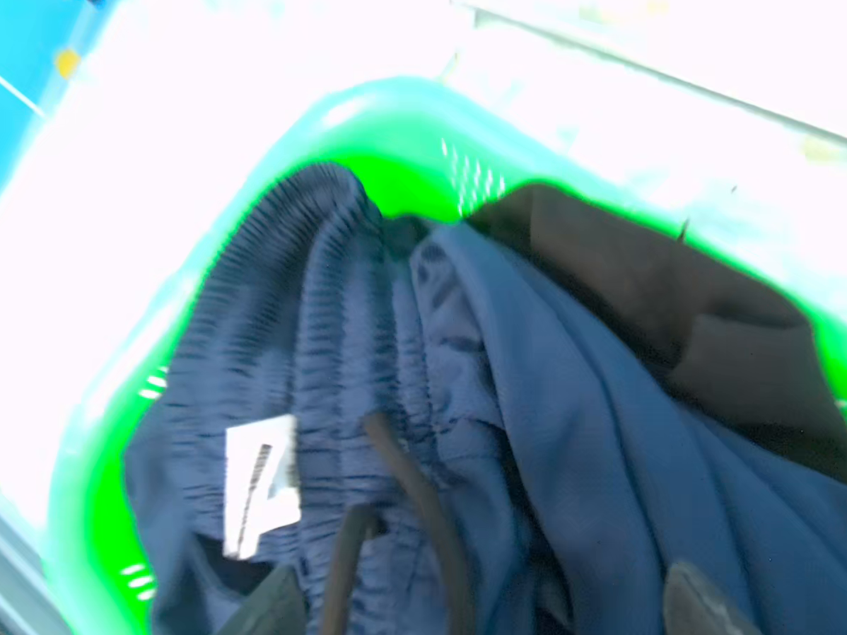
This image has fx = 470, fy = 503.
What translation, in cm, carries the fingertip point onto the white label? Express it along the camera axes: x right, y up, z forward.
(-6.2, 0.5, 4.6)
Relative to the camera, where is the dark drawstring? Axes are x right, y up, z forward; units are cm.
(-0.5, -5.6, 11.7)
